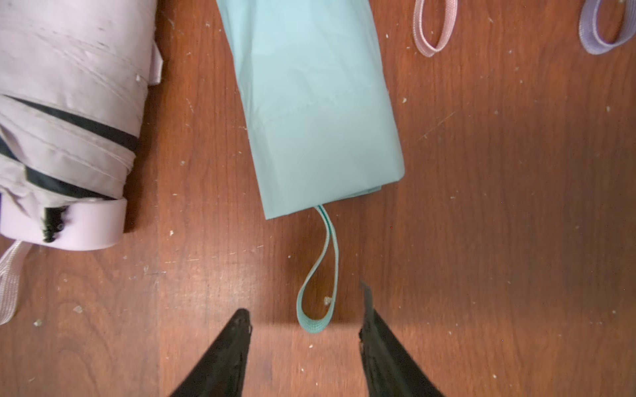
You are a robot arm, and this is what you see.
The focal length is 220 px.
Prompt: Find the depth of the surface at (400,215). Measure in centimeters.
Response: 13.3 cm

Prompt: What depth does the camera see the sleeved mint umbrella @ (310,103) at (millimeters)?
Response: 100 mm

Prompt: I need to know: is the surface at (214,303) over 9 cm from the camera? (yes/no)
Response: yes

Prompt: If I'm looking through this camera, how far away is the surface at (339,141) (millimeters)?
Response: 101 mm

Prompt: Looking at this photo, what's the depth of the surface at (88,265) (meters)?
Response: 0.132 m

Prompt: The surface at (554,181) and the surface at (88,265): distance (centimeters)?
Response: 28.6 cm

